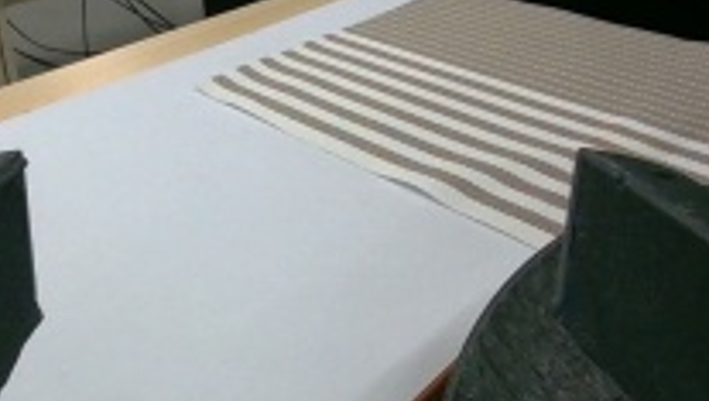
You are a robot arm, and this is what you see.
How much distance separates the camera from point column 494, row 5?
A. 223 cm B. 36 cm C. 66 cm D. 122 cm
C.
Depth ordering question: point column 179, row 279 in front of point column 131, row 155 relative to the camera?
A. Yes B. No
A.
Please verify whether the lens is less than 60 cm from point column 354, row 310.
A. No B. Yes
B.
